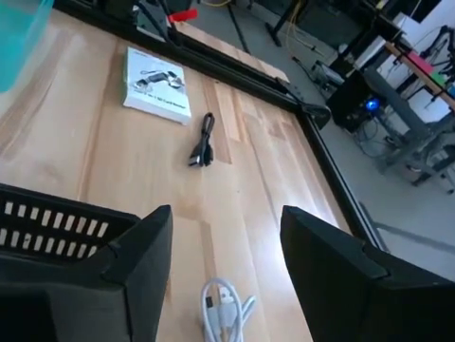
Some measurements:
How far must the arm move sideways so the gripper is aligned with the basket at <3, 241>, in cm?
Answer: Something like 14 centimetres left.
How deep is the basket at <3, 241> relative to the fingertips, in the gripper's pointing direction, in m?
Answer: 0.07 metres from the fingertips.
